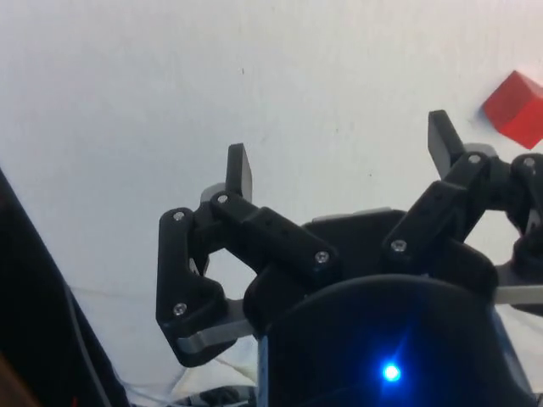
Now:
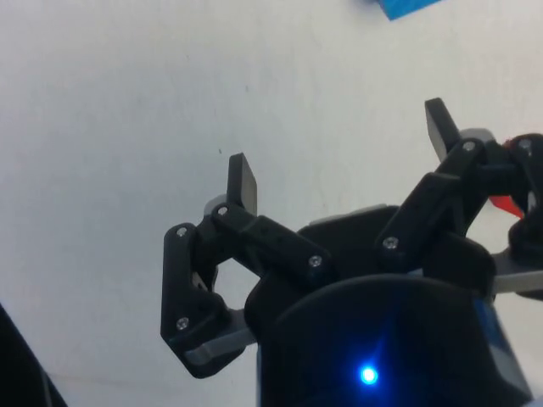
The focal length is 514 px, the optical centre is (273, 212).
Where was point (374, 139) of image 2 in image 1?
[390, 66]
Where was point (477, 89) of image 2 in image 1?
[491, 19]
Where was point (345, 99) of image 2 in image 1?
[366, 24]
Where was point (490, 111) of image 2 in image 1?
[502, 42]
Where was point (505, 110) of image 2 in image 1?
[515, 42]
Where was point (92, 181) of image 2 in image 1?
[120, 97]
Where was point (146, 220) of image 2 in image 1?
[169, 138]
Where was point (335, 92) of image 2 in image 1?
[357, 17]
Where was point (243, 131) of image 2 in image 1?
[266, 53]
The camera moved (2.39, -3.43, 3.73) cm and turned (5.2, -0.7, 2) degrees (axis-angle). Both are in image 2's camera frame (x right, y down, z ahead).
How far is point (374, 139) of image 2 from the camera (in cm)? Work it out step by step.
Same point in image 1: (390, 66)
Lens distortion: small
Corrected for the turn = (390, 66) rotated by (-5.2, 0.7, -2) degrees = (390, 111)
Parallax in y = 111 - 139 = -28 px
Pixels from centre = 111 - 212 = -101 px
Depth = (focal length * move down - pixels from centre * move ahead) / parallax = (514 * (-3.43) - (-101) * 3.73) / (-28) = (-1763.02 - (-376.73)) / (-28) = -1386.29 / (-28) = 49.5 cm
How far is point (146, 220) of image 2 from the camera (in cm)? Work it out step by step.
Same point in image 1: (169, 138)
Lens distortion: small
Corrected for the turn = (169, 138) rotated by (-5.2, 0.7, -2) degrees = (175, 189)
Parallax in y = 189 - 220 = -31 px
Pixels from centre = 189 - 212 = -23 px
Depth = (focal length * move down - pixels from centre * move ahead) / parallax = (514 * (-3.43) - (-23) * 3.73) / (-31) = (-1763.02 - (-85.79)) / (-31) = -1677.23 / (-31) = 54.1 cm
